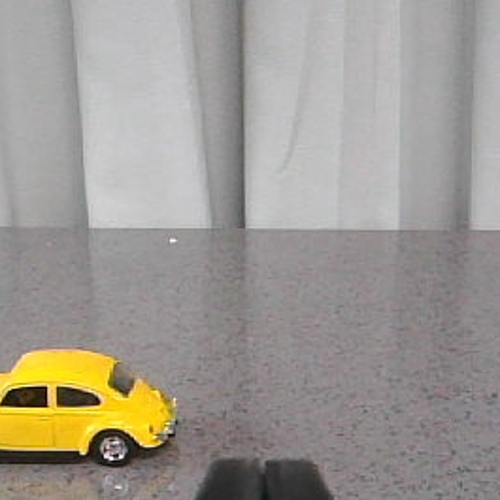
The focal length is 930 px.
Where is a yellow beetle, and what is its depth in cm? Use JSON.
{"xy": [76, 400], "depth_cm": 39.2}
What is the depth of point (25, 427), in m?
0.39
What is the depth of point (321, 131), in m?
0.72
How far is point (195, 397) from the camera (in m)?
0.46
